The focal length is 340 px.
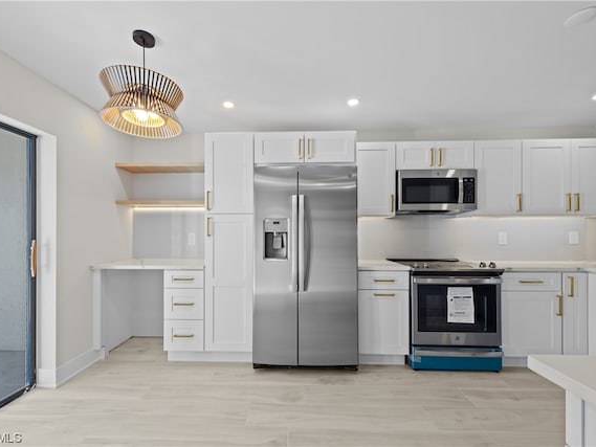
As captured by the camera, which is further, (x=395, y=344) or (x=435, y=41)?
(x=395, y=344)

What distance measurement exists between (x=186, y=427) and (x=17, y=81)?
2.57 m

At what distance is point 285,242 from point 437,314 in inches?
59.3

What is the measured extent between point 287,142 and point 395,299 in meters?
1.75

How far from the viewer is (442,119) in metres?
3.42

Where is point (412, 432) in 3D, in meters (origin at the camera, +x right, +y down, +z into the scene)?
(0.70, 1.28, 2.08)

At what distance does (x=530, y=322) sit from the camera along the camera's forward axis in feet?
10.1

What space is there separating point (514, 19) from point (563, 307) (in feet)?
8.29

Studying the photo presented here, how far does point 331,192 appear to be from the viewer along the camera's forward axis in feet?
9.66

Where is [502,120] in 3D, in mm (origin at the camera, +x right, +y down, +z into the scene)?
(2062, -1039, 3466)

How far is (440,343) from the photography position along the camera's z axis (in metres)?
3.01

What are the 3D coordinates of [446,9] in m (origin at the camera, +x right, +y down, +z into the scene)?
(0.77, -1.10, 1.76)

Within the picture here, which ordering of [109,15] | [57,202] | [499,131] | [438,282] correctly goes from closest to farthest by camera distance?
[109,15] → [57,202] → [438,282] → [499,131]

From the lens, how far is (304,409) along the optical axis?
232 centimetres

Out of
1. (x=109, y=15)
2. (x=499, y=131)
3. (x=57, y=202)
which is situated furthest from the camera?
(x=499, y=131)

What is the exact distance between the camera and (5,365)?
7.67 ft

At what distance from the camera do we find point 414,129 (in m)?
3.72

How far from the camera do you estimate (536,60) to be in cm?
228

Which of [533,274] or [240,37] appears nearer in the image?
[240,37]

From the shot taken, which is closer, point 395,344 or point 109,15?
point 109,15

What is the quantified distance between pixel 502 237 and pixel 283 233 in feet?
7.96

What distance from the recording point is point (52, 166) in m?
2.55

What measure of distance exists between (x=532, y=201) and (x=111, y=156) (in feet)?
14.0
